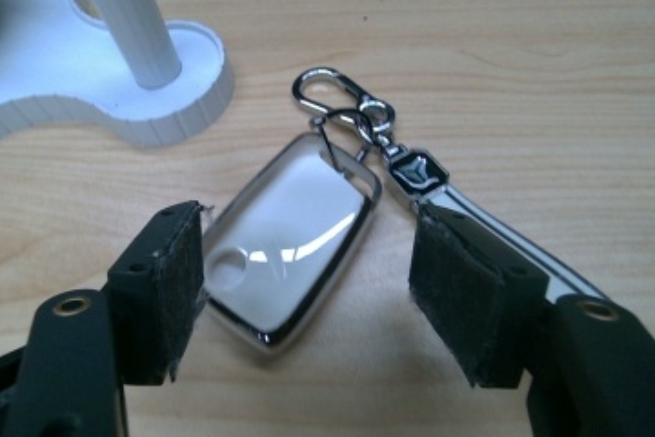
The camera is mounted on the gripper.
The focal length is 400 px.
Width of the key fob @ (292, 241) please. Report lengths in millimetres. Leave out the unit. 42
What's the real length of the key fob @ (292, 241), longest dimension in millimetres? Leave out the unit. 66
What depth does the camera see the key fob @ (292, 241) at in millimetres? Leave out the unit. 119
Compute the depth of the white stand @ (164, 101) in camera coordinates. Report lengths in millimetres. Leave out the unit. 155
